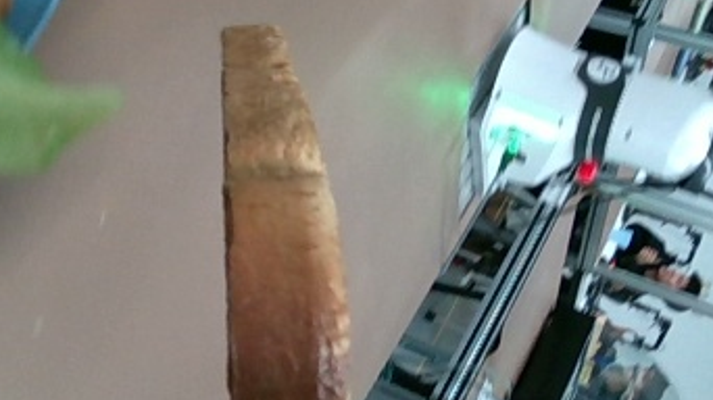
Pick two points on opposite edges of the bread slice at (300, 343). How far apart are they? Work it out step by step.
Physical span ~ 1.6 cm
Opposite edges: (230, 345), (347, 342)
Span in the image = sqrt((347 - 230)**2 + (345 - 342)**2) = 117 px
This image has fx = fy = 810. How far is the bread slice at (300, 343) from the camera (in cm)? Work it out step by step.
Depth = focal length * physical span / span in the image = 810 * 1.6 / 117 = 11.1 cm
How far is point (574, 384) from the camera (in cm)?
235.6
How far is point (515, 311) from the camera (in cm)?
185.6
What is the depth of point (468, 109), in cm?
94.7
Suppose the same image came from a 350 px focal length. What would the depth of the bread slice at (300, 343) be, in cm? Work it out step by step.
Depth = focal length * physical span / span in the image = 350 * 1.6 / 117 = 4.8 cm
